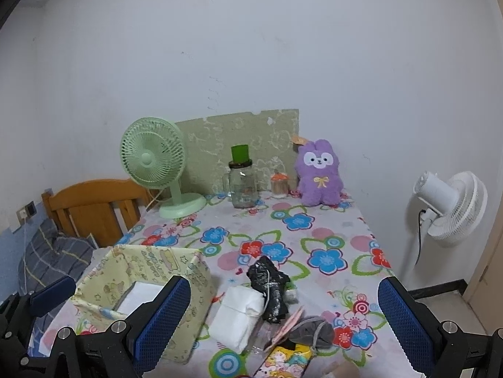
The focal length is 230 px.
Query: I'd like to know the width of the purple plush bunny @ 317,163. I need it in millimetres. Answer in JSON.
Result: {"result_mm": 122}
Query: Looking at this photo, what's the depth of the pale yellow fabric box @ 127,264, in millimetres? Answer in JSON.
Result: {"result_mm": 360}
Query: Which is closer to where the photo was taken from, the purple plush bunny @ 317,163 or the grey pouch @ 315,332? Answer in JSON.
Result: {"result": "grey pouch"}
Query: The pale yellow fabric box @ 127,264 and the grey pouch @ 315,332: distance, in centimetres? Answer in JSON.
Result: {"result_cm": 36.6}
